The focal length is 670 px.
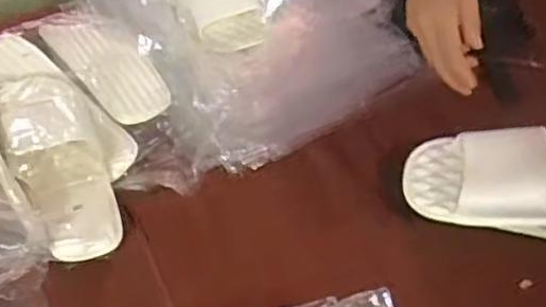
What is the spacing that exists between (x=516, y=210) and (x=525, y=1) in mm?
475

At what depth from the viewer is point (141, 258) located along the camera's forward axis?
0.691 metres

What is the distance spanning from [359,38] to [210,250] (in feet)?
1.095

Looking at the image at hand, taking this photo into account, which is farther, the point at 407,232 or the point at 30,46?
the point at 30,46

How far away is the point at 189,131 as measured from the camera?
757 millimetres

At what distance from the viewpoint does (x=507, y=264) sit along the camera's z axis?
69.7cm

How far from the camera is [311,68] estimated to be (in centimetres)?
82.5

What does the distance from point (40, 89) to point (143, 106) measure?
0.382 ft

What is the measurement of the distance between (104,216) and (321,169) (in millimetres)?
250

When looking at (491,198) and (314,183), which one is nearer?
(491,198)

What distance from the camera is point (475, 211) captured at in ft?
2.295

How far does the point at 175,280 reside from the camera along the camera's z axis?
0.733 meters

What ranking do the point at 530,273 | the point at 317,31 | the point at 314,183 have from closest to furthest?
the point at 530,273 → the point at 314,183 → the point at 317,31

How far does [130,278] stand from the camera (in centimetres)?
69.4

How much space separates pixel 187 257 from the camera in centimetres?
74.0

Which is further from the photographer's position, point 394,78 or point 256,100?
point 394,78

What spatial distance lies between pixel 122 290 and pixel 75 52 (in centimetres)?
30.7

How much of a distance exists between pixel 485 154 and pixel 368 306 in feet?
0.815

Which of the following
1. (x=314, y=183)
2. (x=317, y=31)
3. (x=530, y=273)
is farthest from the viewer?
(x=317, y=31)

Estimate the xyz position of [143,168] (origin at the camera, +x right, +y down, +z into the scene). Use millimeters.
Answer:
(-144, 17, 739)

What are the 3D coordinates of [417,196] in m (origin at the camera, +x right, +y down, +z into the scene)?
(0.151, 0.046, 0.726)

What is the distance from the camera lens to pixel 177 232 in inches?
29.12

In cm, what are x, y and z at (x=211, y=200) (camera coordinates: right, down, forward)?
(-6.9, 5.3, 75.1)
